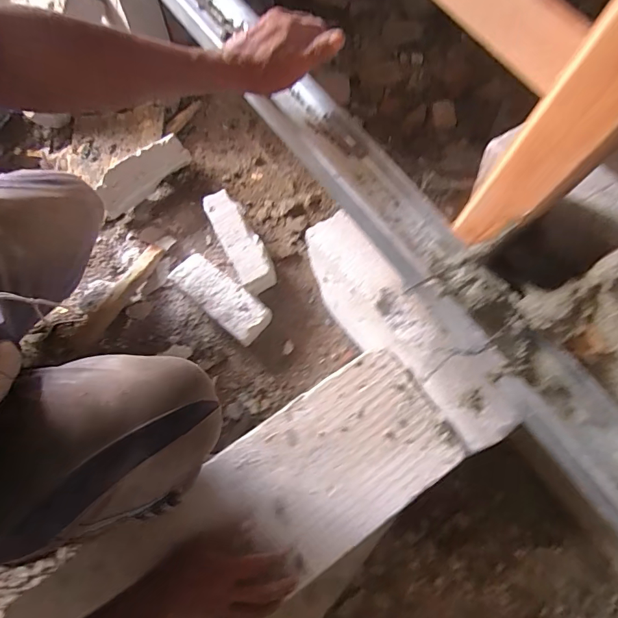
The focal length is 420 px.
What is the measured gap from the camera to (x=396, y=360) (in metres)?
0.61

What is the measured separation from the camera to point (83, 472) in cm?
37.4

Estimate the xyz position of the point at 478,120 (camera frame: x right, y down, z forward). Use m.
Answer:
(0.356, -0.397, 0.886)

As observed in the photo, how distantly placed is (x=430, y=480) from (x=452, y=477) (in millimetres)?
138

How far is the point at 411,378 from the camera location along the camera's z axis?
23.70 inches

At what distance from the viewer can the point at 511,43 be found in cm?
39.7

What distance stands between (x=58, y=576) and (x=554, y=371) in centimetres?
62.2

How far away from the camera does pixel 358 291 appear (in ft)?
1.97

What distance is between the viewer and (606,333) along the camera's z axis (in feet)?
1.25

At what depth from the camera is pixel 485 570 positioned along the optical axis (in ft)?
2.13

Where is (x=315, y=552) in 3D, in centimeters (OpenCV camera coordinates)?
(0.8, 30.4, 52.8)

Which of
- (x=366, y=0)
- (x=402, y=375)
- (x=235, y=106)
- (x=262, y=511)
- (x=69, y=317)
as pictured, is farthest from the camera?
(x=366, y=0)

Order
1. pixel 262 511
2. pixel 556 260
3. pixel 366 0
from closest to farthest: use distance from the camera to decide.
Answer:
1. pixel 556 260
2. pixel 262 511
3. pixel 366 0

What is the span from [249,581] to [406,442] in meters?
0.26

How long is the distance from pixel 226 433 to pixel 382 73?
0.89 meters

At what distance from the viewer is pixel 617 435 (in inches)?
16.38

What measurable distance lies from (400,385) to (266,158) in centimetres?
53.6

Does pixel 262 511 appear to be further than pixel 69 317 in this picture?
No

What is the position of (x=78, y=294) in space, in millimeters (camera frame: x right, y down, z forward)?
(-429, -27, 784)

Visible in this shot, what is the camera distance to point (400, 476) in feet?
1.84

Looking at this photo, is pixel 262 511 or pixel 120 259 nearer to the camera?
pixel 262 511

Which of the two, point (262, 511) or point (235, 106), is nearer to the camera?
point (262, 511)

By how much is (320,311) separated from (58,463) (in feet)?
1.60
